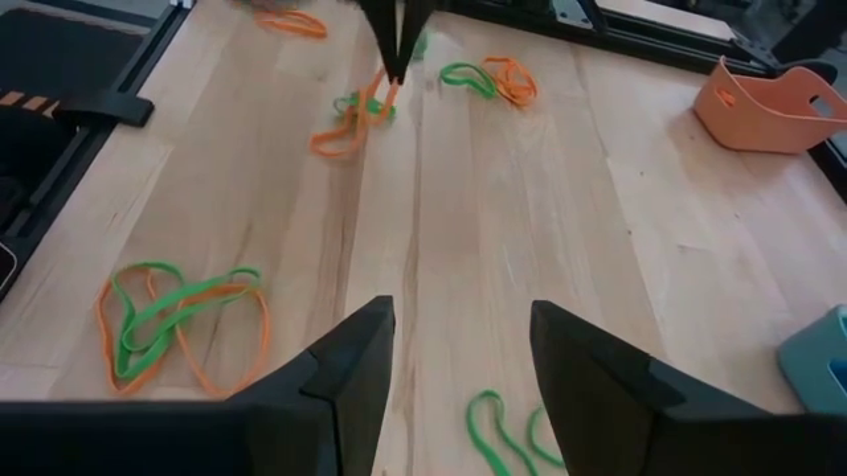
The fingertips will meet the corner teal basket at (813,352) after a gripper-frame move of 26.1 cm right, 12.4 cm down and 15.7 cm forward.
